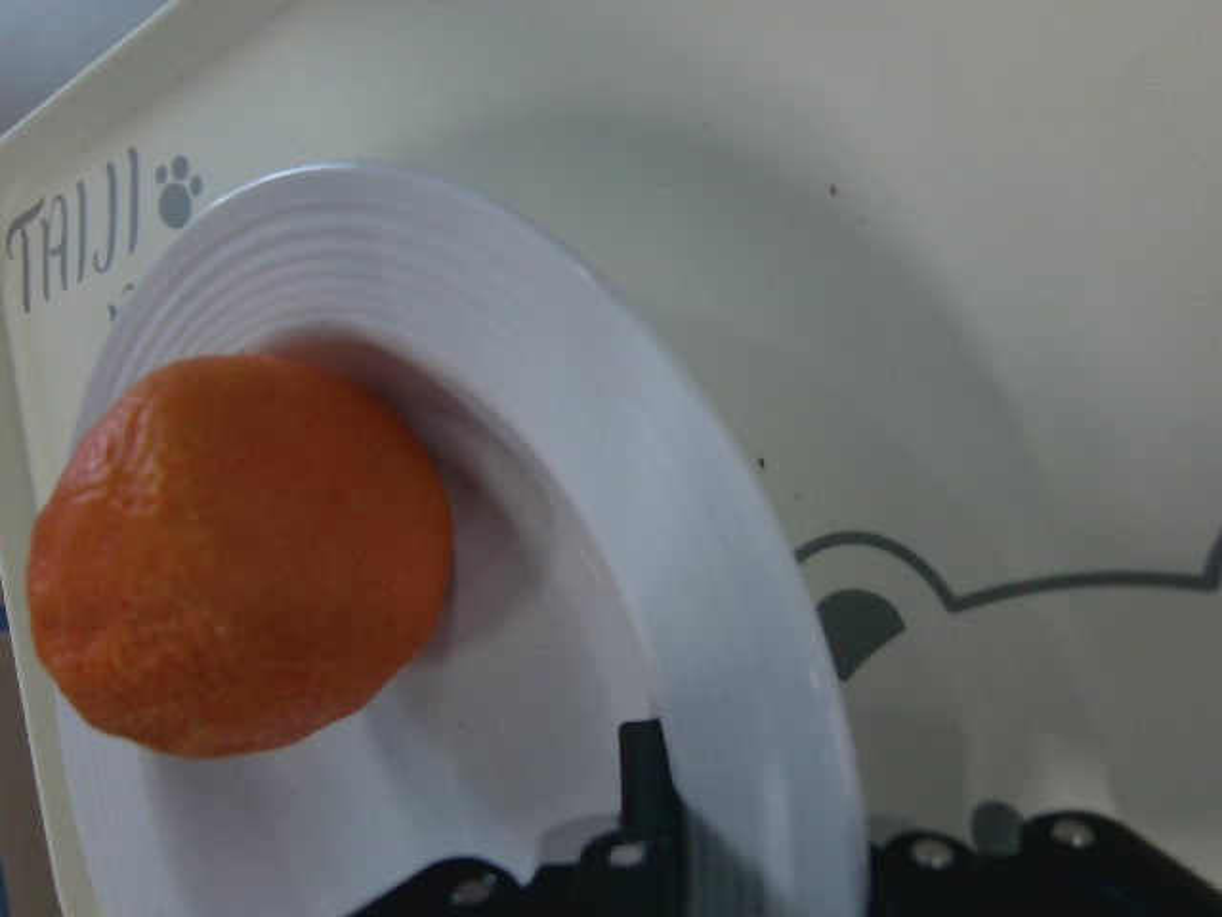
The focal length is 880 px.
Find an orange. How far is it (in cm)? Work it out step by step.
Position in the image: (243, 545)
Edges: (97, 424), (369, 696)
Span in the image = sqrt((369 - 97)**2 + (696 - 424)**2) = 385 px
Real span ~ 6.7 cm
Distance = focal length * real span / span in the image = 880 * 6.7 / 385 = 15.3 cm
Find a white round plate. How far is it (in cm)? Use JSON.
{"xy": [631, 583], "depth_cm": 12.6}
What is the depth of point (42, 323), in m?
0.28
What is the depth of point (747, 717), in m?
0.11
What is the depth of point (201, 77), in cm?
22.9
